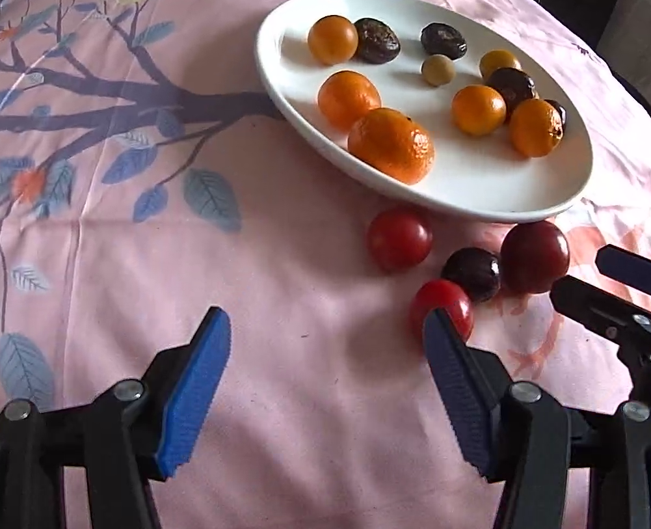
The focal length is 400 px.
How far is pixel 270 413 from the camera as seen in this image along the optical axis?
0.506 ft

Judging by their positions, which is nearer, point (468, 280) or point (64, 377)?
point (64, 377)

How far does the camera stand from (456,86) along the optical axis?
284 millimetres

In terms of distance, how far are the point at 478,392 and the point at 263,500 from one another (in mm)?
101

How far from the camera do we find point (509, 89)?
0.253 metres

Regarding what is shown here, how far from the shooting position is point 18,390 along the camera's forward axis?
13.0 centimetres

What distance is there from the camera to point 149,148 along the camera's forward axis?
206 millimetres

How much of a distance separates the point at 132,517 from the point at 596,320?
17.3 cm

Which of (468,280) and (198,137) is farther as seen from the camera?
(198,137)

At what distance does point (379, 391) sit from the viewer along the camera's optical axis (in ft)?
0.549

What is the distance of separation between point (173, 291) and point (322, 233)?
79 mm

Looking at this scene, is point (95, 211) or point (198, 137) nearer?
point (95, 211)

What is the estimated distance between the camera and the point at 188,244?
183mm

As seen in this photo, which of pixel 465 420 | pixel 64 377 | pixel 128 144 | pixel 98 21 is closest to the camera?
pixel 465 420

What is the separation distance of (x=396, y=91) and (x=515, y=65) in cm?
10.9

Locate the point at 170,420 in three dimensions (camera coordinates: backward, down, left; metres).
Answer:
(-0.075, 0.033, 0.032)

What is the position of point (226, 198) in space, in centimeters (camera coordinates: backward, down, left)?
(-20.0, -3.4, 5.1)

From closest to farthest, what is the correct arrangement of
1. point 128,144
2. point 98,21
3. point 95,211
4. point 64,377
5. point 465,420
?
point 465,420 → point 64,377 → point 95,211 → point 128,144 → point 98,21

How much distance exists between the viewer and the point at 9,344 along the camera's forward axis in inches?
5.42

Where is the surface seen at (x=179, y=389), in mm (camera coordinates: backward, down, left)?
(-83, 29, 32)

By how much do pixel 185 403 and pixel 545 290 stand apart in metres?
0.187

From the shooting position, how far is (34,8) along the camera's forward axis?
26.7 cm

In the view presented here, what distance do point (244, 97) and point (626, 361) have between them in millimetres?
254
